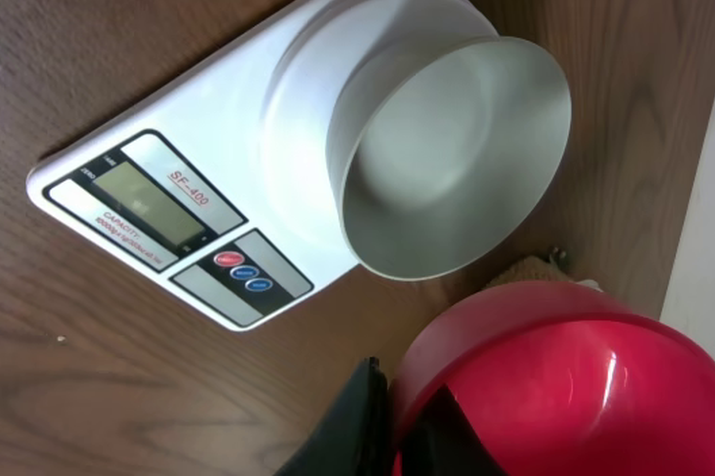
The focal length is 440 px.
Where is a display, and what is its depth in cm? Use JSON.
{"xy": [121, 183], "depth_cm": 19.0}
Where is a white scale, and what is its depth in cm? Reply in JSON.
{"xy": [191, 187], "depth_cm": 20.4}
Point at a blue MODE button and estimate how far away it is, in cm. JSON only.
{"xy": [256, 286], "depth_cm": 26.3}
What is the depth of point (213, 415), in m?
0.35
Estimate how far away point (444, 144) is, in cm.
23.7
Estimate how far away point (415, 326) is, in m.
0.41
